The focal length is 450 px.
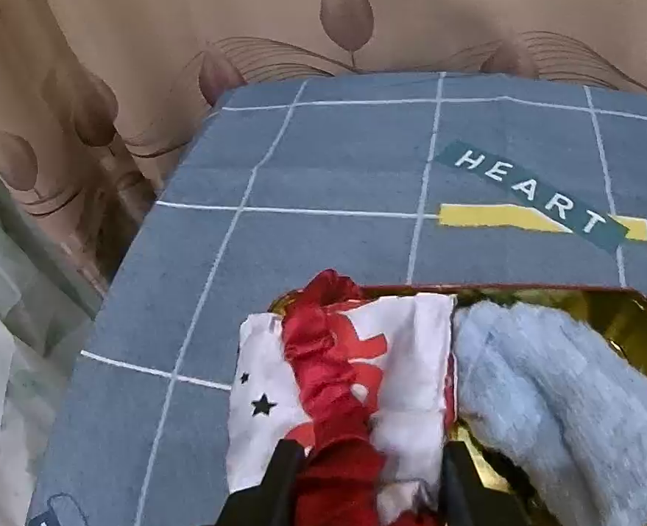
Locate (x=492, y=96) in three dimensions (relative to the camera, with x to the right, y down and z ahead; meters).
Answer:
(0.130, -0.138, 0.328)

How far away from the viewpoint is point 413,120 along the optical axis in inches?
13.02

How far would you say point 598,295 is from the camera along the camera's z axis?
16.7 centimetres

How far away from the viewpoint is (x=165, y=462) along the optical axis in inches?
8.58

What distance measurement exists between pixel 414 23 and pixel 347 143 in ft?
0.408

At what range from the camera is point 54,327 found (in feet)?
2.024

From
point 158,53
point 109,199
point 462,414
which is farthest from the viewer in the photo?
point 109,199

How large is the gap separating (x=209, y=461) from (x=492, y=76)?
0.355 m

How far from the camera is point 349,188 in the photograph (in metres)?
0.303

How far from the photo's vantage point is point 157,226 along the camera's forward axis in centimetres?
31.7

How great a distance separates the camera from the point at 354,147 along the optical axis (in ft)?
1.071

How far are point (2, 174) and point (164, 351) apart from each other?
33.4 centimetres

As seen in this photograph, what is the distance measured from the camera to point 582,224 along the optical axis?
0.797 feet

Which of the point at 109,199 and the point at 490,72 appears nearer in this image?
the point at 490,72

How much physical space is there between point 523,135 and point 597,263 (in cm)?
11.7

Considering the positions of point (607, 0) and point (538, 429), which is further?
point (607, 0)

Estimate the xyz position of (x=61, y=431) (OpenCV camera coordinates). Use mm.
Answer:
(-167, 97, 234)

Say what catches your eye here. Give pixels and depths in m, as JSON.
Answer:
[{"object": "red satin scrunchie", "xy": [338, 486], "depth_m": 0.102}, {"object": "light blue fluffy towel", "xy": [570, 412], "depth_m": 0.133}]
